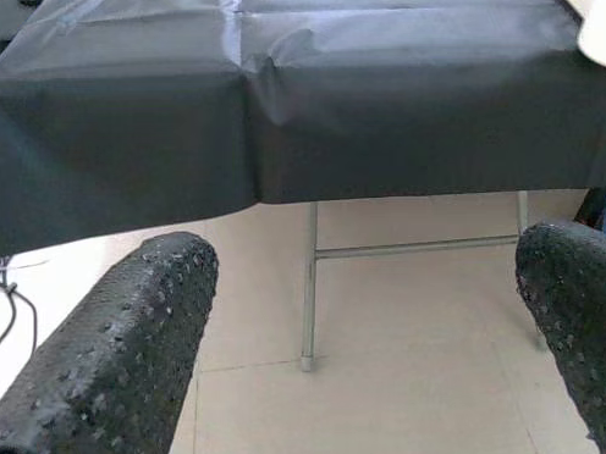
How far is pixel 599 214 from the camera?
98.3cm

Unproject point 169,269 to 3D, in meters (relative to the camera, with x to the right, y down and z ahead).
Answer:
(-0.021, 0.007, 0.081)

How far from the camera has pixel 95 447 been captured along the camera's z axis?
59 mm

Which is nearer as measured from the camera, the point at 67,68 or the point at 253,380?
the point at 67,68

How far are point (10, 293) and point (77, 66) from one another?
34.22 inches

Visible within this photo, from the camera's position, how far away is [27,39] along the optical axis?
32.9 centimetres

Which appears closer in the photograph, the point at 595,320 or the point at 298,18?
the point at 595,320

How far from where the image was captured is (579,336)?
3.04 inches

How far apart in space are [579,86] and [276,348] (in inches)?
28.17

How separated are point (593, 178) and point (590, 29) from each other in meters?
0.106

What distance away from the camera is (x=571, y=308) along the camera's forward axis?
0.262 ft

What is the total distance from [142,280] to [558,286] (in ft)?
0.225

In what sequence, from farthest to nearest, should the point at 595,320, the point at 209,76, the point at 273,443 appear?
the point at 273,443, the point at 209,76, the point at 595,320

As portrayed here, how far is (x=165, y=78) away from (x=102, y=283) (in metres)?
0.250

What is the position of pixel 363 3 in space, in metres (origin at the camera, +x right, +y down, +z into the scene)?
(0.045, -0.167, 0.360)

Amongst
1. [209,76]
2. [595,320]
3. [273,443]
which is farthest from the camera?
[273,443]

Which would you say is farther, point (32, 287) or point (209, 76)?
point (32, 287)

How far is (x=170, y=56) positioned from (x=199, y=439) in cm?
68.0

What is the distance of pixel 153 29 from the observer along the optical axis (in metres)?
0.337

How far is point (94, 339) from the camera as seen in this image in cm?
6.4

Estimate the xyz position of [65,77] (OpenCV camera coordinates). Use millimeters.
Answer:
(-140, -89, 299)

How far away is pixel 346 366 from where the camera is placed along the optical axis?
879 millimetres

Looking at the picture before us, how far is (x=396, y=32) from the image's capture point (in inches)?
12.78
